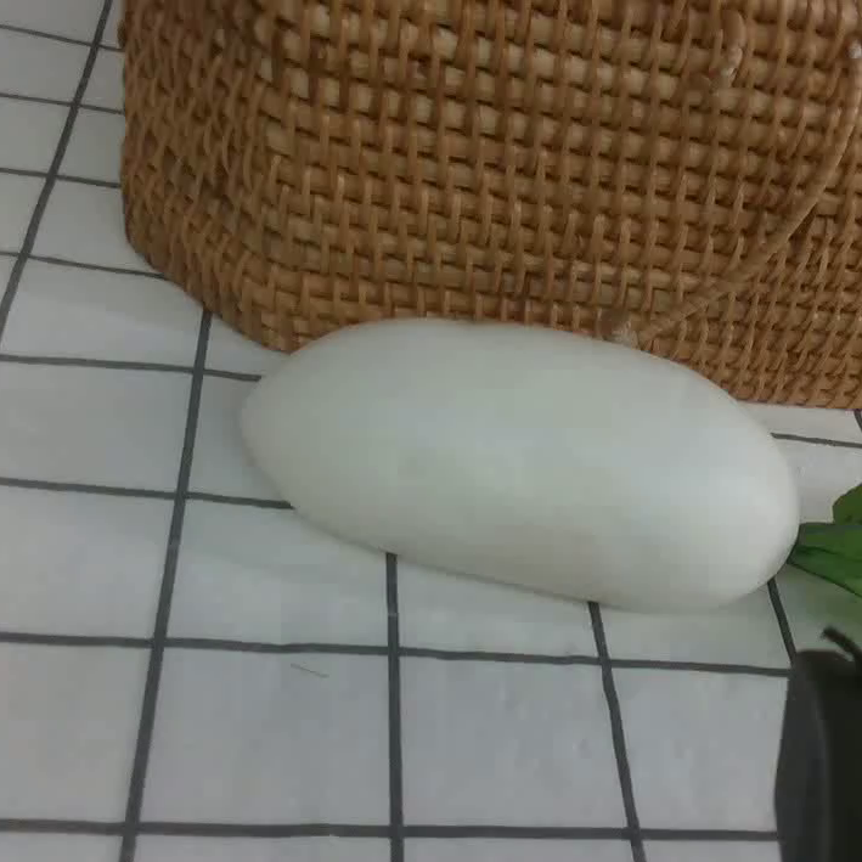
The radish: how long? Reply in plain English. Answer: Measured end to end, the radish is approximately 12.6 cm.
7 cm wide hole, the radish pass or not Answer: yes
Camera distance of the radish? Reply in plain English. Answer: Along the camera's viewing axis, the radish is 22.5 cm out.
